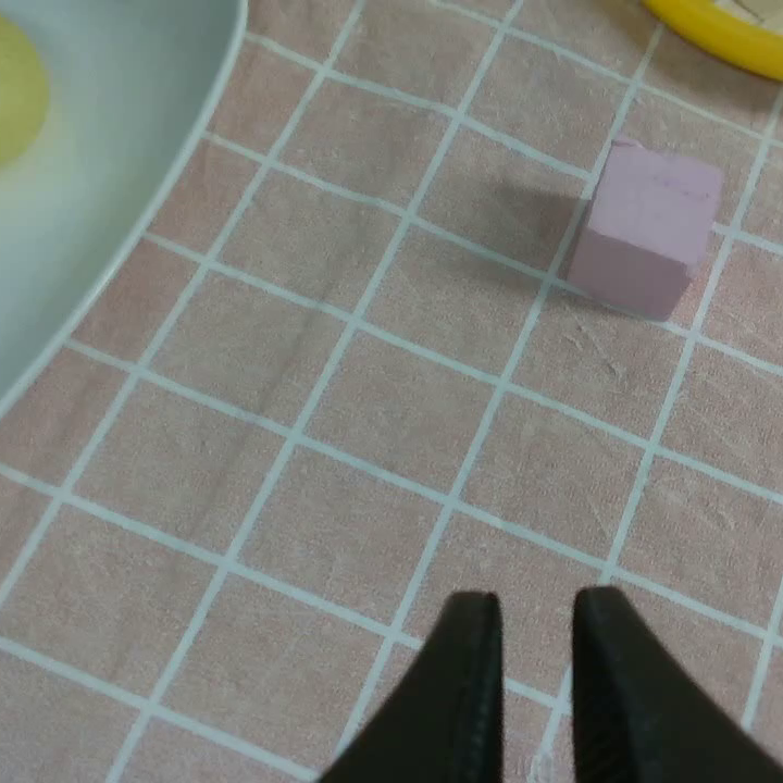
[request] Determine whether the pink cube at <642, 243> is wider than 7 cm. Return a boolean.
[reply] False
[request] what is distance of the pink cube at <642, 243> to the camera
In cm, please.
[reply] Approximately 27.5 cm.
